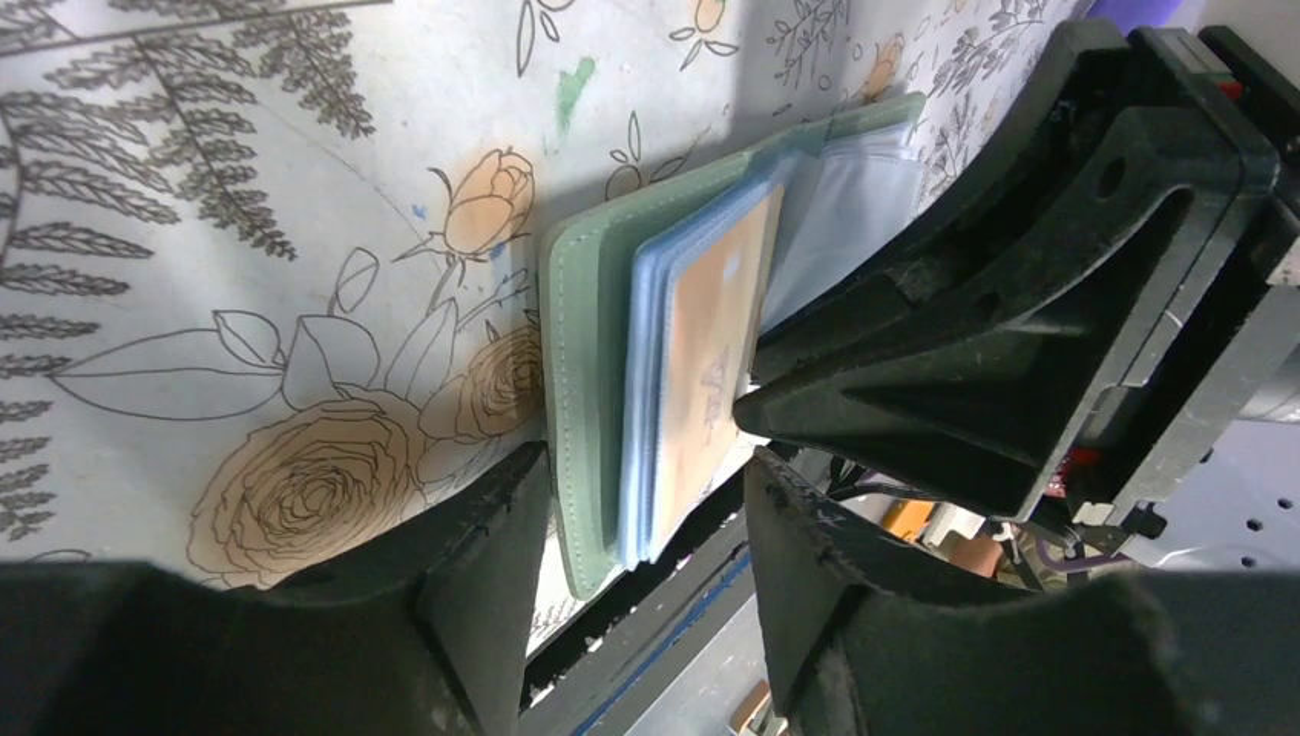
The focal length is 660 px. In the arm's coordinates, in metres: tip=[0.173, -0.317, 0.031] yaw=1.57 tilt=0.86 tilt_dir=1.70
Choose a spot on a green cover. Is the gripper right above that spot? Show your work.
Green cover: pixel (594, 241)
Where the gripper would land: (631, 449)
Error right in the picture ≈ 0.002 m
Error up in the picture ≈ 0.050 m
Picture right, in the arm's axes = (cos(yaw), sin(yaw)) = (cos(1.57), sin(1.57)) = (0.001, 1.000)
Picture up, in the arm's axes = (-sin(yaw), cos(yaw)) = (-1.000, 0.001)
Move = error right × picture right + error up × picture up = 0.002 × (0.001, 1.000) + 0.050 × (-1.000, 0.001) = (-0.050, 0.002) m
New position = tip + move = (0.173, -0.317) + (-0.050, 0.002) = (0.123, -0.315) m
Distance to move = √((-0.050)² + 0.002²) = 0.050 m
Lined up (within 0.02 m)? 0.050 ≥ 0.02, so no
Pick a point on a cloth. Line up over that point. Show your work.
Cloth: pixel (295, 164)
Where the gripper would land: (631, 449)
Error right in the picture ≈ -0.041 m
Error up in the picture ≈ 0.079 m
Picture right, in the arm's axes = (cos(yaw), sin(yaw)) = (cos(1.57), sin(1.57)) = (0.001, 1.000)
Picture up, in the arm's axes = (-sin(yaw), cos(yaw)) = (-1.000, 0.001)
Move = error right × picture right + error up × picture up = -0.041 × (0.001, 1.000) + 0.079 × (-1.000, 0.001) = (-0.079, -0.041) m
New position = tip + move = (0.173, -0.317) + (-0.079, -0.041) = (0.094, -0.358) m
Distance to move = √((-0.079)² + (-0.041)²) = 0.089 m
Lined up before the move (within 0.02 m)? 0.089 ≥ 0.02, so no
